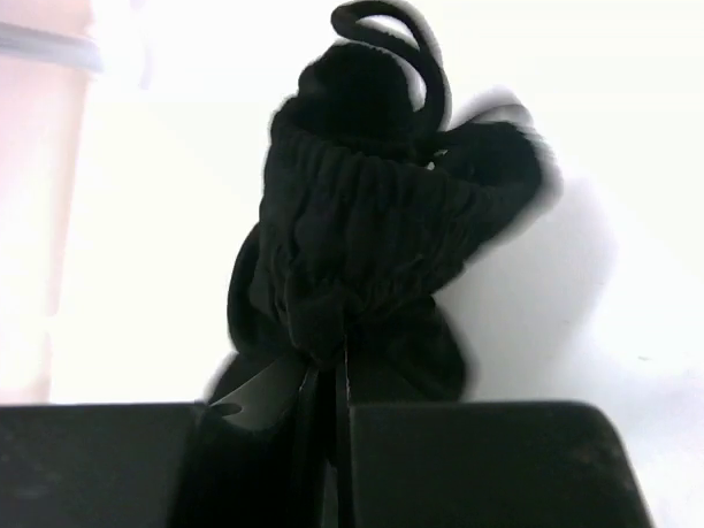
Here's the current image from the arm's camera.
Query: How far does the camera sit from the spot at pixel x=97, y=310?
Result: About 21.7 inches
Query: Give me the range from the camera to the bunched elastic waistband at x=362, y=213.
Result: About 4.7 inches
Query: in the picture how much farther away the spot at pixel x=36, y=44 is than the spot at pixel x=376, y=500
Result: About 12.7 inches
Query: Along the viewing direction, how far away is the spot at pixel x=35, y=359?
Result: About 25.7 inches
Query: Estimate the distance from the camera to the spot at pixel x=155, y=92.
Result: About 16.7 inches
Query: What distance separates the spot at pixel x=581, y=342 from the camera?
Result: About 9.4 inches
